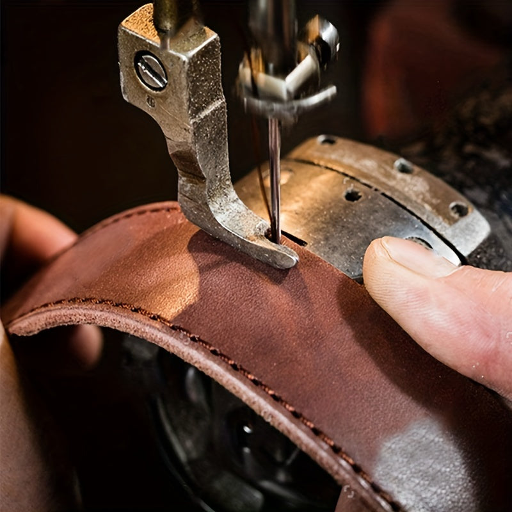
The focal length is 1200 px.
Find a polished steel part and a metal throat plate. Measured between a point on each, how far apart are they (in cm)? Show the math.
Polished steel part: pixel (195, 130), depth: about 17.4 cm
Metal throat plate: pixel (365, 203), depth: about 20.5 cm
Difference across the image: about 2.9 cm
Depth difference = 20.5 - 17.4 = 3.1 cm
Straight-line distance = sqrt(difference across the image^2 + depth difference^2) = sqrt(2.9^2 + 3.1^2) = 4.2 cm
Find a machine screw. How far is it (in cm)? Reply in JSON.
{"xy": [150, 71], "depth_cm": 17.2}
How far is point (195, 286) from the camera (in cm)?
18.6
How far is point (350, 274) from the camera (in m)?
0.19
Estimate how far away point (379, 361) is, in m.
0.18
